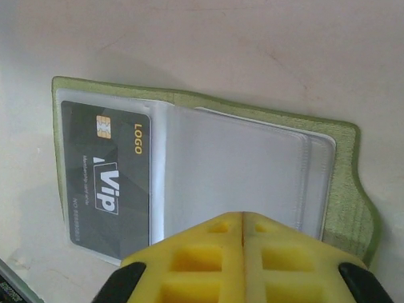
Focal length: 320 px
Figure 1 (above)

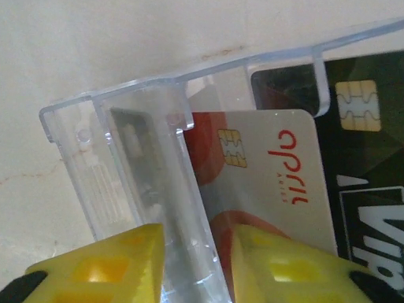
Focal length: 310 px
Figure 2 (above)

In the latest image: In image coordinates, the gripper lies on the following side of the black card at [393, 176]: left.
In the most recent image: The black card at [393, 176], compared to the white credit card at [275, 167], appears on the right side in the image.
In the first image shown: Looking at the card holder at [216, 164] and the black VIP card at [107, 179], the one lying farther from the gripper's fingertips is the black VIP card.
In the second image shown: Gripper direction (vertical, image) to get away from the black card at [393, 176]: down.
